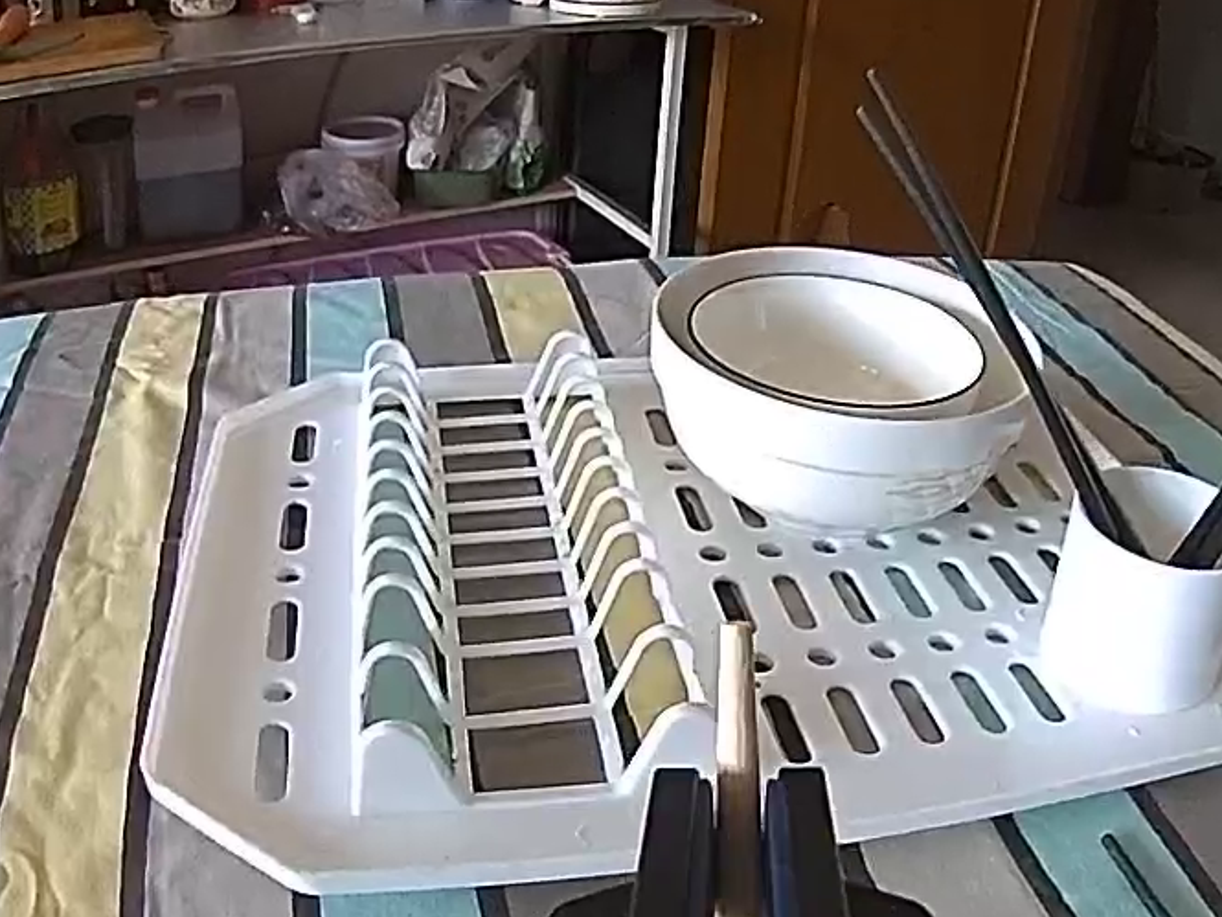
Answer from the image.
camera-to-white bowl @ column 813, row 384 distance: 0.464 metres
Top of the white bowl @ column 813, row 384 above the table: 0.078 metres
